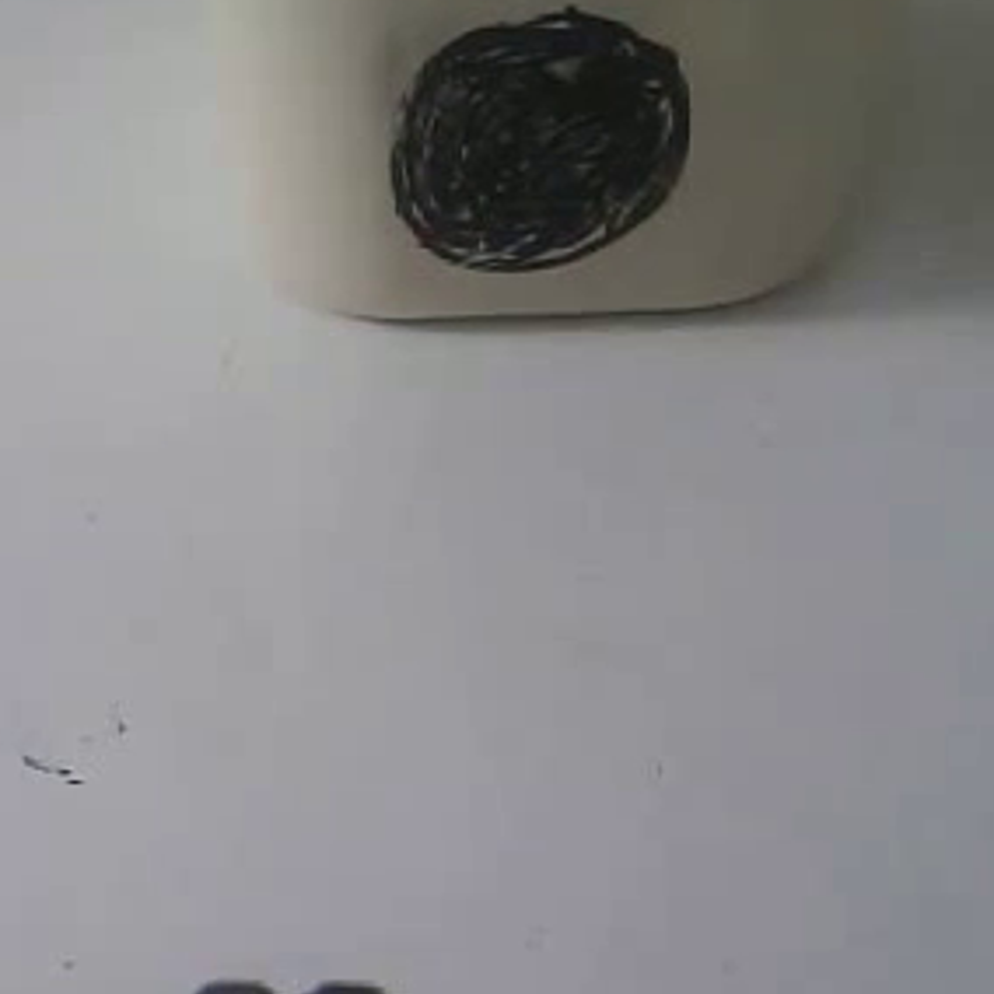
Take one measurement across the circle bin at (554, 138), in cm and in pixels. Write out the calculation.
True span ~ 15.2 cm
Edges: (225, 103), (880, 103)
Span in pixels = 880 - 225 = 655 px
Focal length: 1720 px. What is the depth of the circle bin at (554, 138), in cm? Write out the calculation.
Depth = focal length * true span / span in pixels = 1720 * 15.2 / 655 = 39.9 cm
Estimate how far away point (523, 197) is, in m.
0.396
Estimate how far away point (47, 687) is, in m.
0.336
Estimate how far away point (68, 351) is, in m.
0.431
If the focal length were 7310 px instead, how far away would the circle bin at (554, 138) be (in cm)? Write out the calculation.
Depth = focal length * true span / span in pixels = 7310 * 15.2 / 655 = 169.6 cm
